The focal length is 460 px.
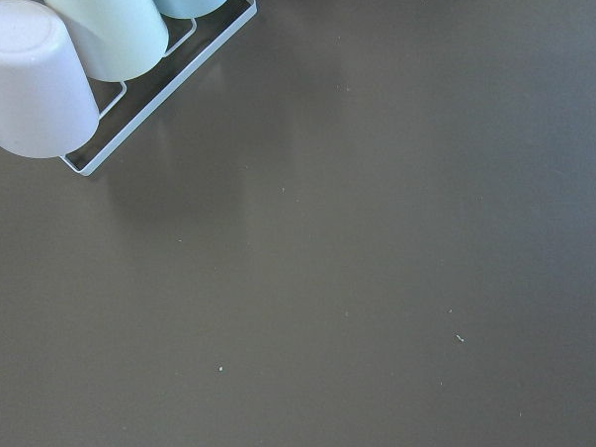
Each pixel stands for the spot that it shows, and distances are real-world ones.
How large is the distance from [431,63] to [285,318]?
0.889ft

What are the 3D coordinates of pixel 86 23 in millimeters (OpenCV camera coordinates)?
(-138, -130, 296)

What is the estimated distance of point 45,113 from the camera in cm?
29.9

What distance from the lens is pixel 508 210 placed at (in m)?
0.412

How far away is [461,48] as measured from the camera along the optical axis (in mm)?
431

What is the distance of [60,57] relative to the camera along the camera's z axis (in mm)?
282

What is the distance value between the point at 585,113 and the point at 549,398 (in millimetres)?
257

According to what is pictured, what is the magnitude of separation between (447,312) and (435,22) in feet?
0.885

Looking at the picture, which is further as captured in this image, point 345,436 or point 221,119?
point 221,119

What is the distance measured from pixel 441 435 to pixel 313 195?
232 mm

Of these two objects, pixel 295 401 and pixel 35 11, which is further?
pixel 295 401

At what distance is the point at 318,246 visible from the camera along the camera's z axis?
1.340 ft

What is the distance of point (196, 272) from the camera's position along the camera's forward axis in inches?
15.99

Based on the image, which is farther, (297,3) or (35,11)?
(297,3)

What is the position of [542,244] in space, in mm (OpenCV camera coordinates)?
(216, 19, 408)

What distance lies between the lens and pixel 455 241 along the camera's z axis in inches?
16.08

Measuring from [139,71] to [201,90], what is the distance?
94 millimetres

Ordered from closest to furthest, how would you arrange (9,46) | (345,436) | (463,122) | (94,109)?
(9,46) < (94,109) < (345,436) < (463,122)

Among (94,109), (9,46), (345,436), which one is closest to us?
(9,46)

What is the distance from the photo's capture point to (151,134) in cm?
42.2

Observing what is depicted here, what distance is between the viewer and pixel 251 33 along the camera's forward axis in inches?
17.10

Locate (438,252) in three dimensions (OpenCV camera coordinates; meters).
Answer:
(0.124, 0.026, 0.407)

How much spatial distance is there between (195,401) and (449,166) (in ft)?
0.998
